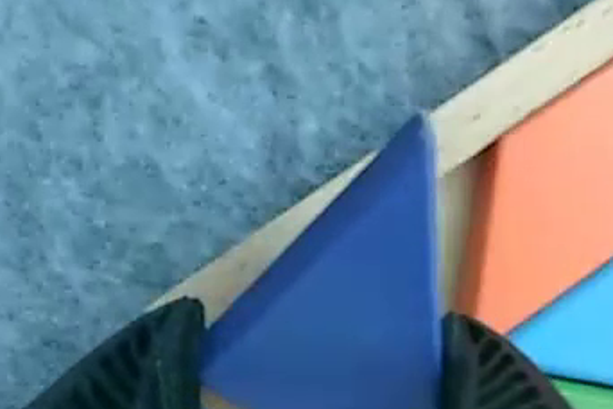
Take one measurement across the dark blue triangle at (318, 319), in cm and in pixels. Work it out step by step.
Physical size ≈ 3.0 cm
Endpoints: (220, 321), (440, 317)
Size in the image = √((440 - 220)² + (321 - 317)²) = 220 px
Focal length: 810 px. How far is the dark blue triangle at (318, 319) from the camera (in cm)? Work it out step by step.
Depth = focal length × physical size / size in the image = 810 × 3.0 / 220 = 11.0 cm
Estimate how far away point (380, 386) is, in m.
0.107
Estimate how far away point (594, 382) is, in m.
0.124
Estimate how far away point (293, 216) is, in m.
0.123
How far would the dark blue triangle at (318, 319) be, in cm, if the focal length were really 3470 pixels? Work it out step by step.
Depth = focal length × physical size / size in the image = 3470 × 3.0 / 220 = 47.3 cm
